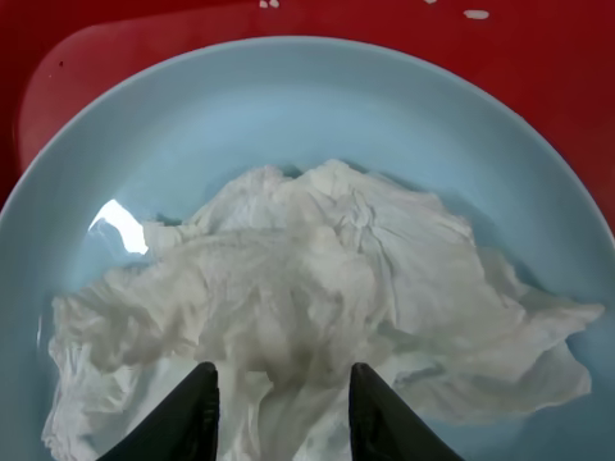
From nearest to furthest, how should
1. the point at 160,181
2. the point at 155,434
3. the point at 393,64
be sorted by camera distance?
the point at 155,434
the point at 393,64
the point at 160,181

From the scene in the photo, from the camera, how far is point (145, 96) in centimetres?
11.2

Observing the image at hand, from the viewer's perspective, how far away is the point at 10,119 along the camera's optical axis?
130mm

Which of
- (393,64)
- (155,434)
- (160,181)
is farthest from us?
(160,181)

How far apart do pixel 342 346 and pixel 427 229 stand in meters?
0.040

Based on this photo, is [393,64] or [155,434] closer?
[155,434]

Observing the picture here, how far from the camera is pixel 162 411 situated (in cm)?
6.7

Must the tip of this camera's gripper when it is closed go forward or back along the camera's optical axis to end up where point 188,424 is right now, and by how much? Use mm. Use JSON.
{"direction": "back", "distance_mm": 28}

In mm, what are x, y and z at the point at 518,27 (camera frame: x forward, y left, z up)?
(125, -62, 60)

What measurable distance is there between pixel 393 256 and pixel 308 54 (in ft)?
0.196

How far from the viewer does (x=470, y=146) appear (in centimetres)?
11.6

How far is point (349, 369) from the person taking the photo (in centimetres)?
11.5

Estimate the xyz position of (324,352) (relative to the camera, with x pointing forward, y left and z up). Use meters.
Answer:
(0.116, -0.005, -0.034)

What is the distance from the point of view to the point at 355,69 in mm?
109

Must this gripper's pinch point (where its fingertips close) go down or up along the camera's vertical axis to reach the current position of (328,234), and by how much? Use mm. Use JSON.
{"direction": "up", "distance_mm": 33}

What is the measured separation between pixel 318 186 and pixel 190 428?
0.076 meters

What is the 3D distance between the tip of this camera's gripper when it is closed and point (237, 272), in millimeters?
37

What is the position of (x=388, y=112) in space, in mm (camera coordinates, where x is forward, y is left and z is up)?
(117, -22, 33)

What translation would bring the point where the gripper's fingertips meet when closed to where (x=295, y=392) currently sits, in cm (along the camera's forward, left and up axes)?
(2.0, -0.2, -1.0)

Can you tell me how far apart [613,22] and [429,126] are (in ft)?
0.206

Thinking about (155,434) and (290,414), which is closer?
(155,434)

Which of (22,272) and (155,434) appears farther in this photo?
(22,272)

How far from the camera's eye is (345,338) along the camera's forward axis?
117mm

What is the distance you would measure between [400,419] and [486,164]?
0.251 ft

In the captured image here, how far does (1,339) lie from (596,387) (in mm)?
172

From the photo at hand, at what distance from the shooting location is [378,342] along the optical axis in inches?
4.60

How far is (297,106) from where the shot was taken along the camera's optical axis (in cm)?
11.9
